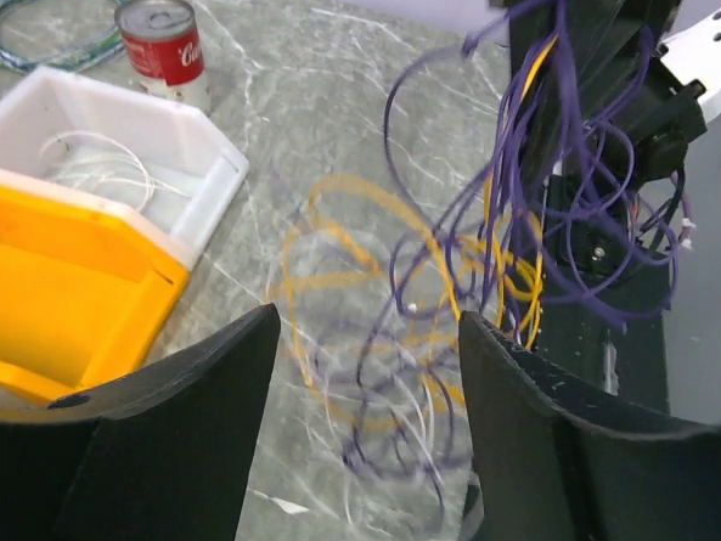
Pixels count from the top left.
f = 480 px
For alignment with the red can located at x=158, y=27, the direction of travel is left.
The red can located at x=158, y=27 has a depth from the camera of 413 millimetres.
